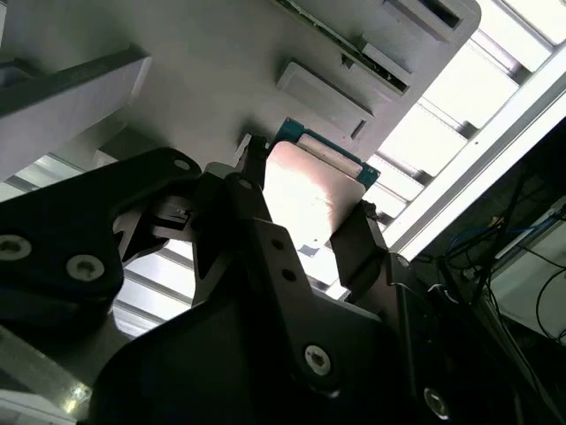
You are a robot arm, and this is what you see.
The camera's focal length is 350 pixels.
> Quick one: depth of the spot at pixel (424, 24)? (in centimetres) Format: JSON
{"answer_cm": 16.5}
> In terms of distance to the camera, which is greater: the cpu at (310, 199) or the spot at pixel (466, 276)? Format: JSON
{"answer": "spot at pixel (466, 276)"}
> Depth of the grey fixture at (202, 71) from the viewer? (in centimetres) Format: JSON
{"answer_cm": 20.0}
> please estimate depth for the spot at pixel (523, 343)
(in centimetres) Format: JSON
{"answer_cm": 144.9}
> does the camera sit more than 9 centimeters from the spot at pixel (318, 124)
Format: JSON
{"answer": true}
